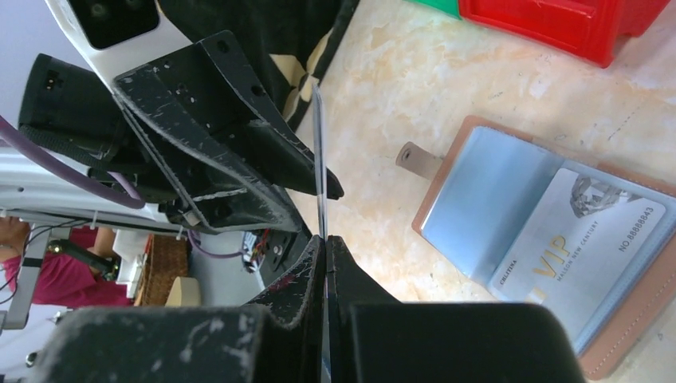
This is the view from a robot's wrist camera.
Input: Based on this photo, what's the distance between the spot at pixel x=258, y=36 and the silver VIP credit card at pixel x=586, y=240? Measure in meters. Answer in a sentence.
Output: It comes to 0.425 meters.
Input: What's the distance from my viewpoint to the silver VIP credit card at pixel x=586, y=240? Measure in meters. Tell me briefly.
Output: 0.186 meters or so.
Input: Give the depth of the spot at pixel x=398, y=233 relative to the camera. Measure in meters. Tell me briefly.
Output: Looks like 0.317 meters.
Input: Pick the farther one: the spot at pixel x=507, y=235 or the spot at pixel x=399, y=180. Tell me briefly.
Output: Looks like the spot at pixel x=399, y=180.
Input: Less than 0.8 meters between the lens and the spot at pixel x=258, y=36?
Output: yes
